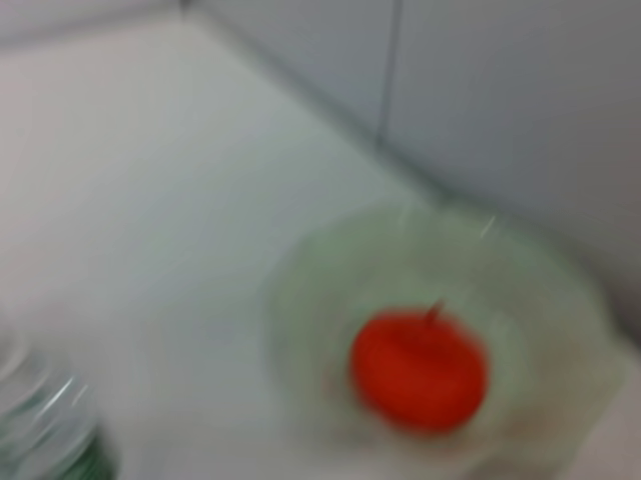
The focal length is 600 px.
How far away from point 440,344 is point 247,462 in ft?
0.454

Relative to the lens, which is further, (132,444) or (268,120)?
(268,120)

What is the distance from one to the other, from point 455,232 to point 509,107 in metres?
0.103

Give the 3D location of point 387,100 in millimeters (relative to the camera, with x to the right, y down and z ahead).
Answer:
(56, -133, 572)

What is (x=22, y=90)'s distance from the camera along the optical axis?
0.677m

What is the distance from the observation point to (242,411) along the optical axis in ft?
1.315

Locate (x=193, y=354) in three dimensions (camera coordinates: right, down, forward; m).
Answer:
(-0.095, 0.081, 0.433)

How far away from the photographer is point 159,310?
18.11 inches

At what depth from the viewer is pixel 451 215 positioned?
1.523ft

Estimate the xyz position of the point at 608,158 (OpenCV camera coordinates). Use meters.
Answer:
(0.193, -0.057, 0.420)

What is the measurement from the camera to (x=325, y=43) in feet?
2.004

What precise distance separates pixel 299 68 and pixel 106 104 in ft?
0.702

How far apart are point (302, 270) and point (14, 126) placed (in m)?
0.388

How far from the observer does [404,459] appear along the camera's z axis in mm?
379

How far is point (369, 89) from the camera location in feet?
1.922

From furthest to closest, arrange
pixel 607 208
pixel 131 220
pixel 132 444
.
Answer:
pixel 131 220 → pixel 607 208 → pixel 132 444

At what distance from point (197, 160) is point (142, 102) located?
0.418 feet

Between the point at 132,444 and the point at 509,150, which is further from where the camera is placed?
the point at 509,150

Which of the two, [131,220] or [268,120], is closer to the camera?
[131,220]

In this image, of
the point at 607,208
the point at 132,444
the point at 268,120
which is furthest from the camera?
the point at 268,120

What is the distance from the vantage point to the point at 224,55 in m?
0.766

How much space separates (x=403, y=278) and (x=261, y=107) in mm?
308

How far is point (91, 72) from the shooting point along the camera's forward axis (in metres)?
0.716
